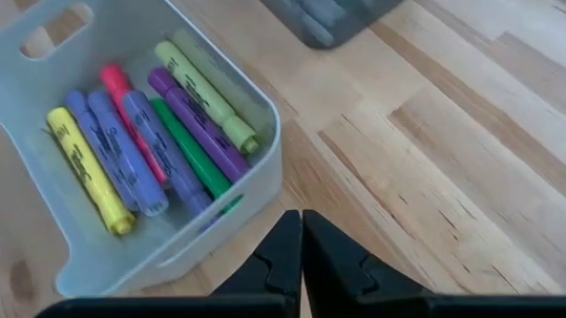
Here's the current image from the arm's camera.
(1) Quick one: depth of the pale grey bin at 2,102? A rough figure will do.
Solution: approx. 23 centimetres
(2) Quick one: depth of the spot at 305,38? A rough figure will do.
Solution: approx. 28 centimetres
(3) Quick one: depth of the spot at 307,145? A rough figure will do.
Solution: approx. 25 centimetres
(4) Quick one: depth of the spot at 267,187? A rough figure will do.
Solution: approx. 21 centimetres
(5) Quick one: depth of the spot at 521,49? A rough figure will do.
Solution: approx. 26 centimetres
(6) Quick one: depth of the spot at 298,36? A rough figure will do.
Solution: approx. 29 centimetres
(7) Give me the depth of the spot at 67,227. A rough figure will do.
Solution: approx. 20 centimetres
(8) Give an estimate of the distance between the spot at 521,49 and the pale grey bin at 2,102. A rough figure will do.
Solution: approx. 38 centimetres
